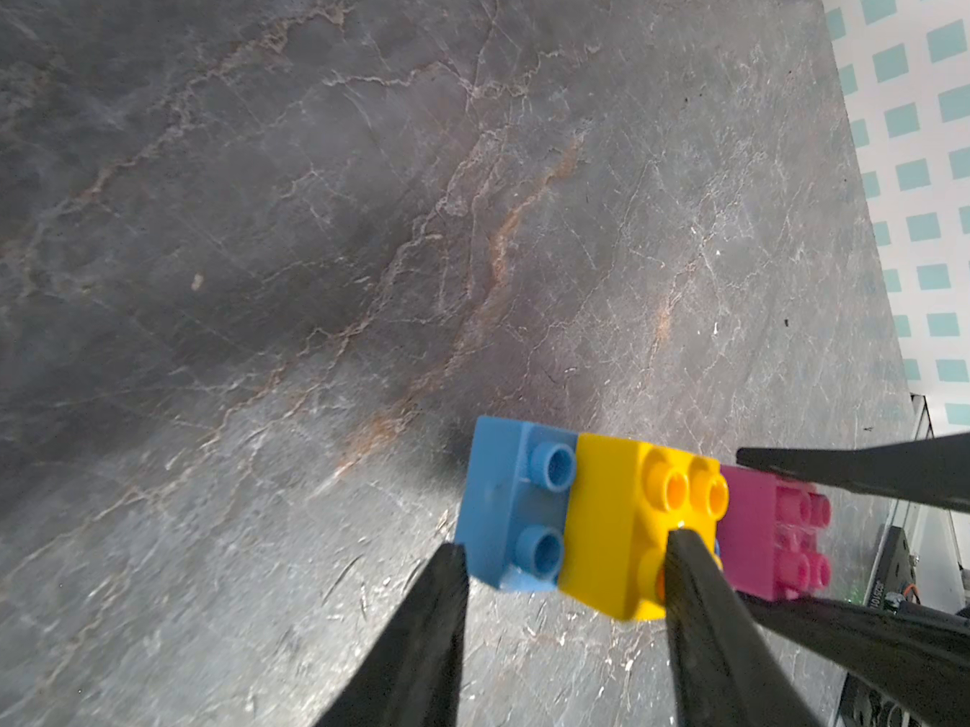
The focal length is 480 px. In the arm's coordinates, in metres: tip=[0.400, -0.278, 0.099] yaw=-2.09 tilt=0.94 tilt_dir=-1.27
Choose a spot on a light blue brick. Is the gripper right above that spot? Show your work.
Light blue brick: at (521, 470)
Where the gripper would land: (546, 566)
Gap right in the picture ≈ -0.003 m
Gap up in the picture ≈ 0.017 m
Picture right, in the arm's axes = (cos(yaw), sin(yaw)) = (cos(-2.09), sin(-2.09)) = (-0.496, -0.868)
Picture up, in the arm's axes = (-sin(yaw), cos(yaw)) = (0.868, -0.496)
Move = gap right × picture right + gap up × picture up = -0.003 × (-0.496, -0.868) + 0.017 × (0.868, -0.496) = (0.016, -0.006) m
New position = tip + move = (0.400, -0.278) + (0.016, -0.006) = (0.416, -0.284) m
Distance to move = √(0.016² + (-0.006)²) = 0.017 m
Lined up (within 0.02 m)? 0.017 < 0.02, so yes
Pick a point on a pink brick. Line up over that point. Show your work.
Pink brick: at (776, 567)
Where the gripper would land: (546, 566)
Gap right in the picture ≈ 0.075 m
Gap up in the picture ≈ -0.015 m
Picture right, in the arm's axes = (cos(yaw), sin(yaw)) = (cos(-2.09), sin(-2.09)) = (-0.496, -0.868)
Picture up, in the arm's axes = (-sin(yaw), cos(yaw)) = (0.868, -0.496)
Move = gap right × picture right + gap up × picture up = 0.075 × (-0.496, -0.868) + (-0.015) × (0.868, -0.496) = (-0.050, -0.058) m
New position = tip + move = (0.400, -0.278) + (-0.050, -0.058) = (0.350, -0.336) m
Distance to move = √((-0.050)² + (-0.058)²) = 0.077 m
Lined up to begin with (within 0.02 m)? 0.077 ≥ 0.02, so no
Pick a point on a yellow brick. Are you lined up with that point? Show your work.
Yellow brick: at (646, 488)
Where the gripper would land: (546, 566)
Gap right in the picture ≈ 0.015 m
Gap up in the picture ≈ 0.014 m
Picture right, in the arm's axes = (cos(yaw), sin(yaw)) = (cos(-2.09), sin(-2.09)) = (-0.496, -0.868)
Picture up, in the arm's axes = (-sin(yaw), cos(yaw)) = (0.868, -0.496)
Move = gap right × picture right + gap up × picture up = 0.015 × (-0.496, -0.868) + 0.014 × (0.868, -0.496) = (0.005, -0.020) m
New position = tip + move = (0.400, -0.278) + (0.005, -0.020) = (0.405, -0.298) m
Distance to move = √(0.005² + (-0.020)²) = 0.021 m
Lined up (within 0.02 m)? 0.021 ≥ 0.02, so no
